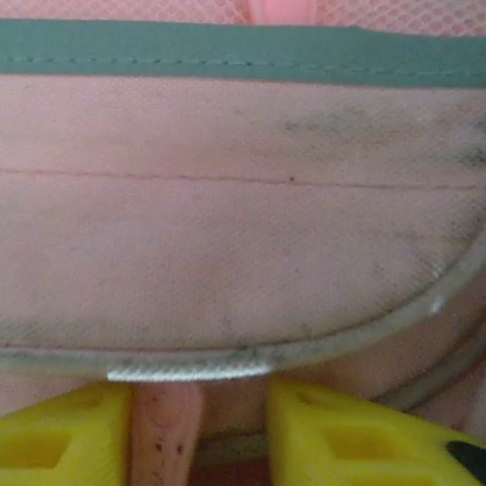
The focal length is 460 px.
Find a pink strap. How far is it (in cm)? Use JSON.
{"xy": [166, 409], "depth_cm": 7.4}
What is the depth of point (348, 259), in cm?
7.3
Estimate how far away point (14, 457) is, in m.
0.067
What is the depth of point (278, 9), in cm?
8.0
